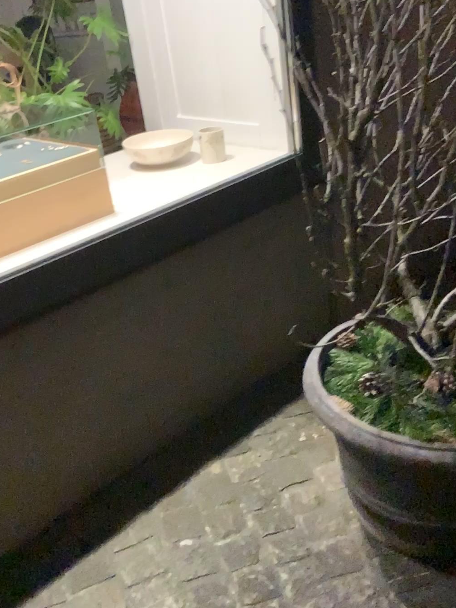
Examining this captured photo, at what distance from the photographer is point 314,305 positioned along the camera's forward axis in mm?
2431

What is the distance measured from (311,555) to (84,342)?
0.74 metres

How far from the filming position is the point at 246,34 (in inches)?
90.2

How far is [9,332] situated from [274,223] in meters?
0.89

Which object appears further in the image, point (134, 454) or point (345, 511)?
point (134, 454)

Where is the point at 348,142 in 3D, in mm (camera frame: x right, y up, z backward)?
(278, 373, -1655)

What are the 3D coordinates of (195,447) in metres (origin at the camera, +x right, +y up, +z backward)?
(-0.09, -0.40, -2.07)

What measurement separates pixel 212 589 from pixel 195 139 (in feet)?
4.67

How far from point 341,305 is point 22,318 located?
3.58 ft

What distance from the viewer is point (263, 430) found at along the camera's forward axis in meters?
2.11

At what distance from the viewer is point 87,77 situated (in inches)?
115

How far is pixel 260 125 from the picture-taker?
2395 millimetres

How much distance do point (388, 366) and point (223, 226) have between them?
25.8 inches

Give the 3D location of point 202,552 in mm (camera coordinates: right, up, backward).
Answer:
(-59, -585, -1735)

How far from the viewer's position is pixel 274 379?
235cm

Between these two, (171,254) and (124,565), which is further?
(171,254)

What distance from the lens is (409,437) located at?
4.74 feet

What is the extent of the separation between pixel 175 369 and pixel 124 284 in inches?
12.9

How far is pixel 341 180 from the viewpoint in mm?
1629

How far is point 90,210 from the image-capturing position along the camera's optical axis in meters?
1.93
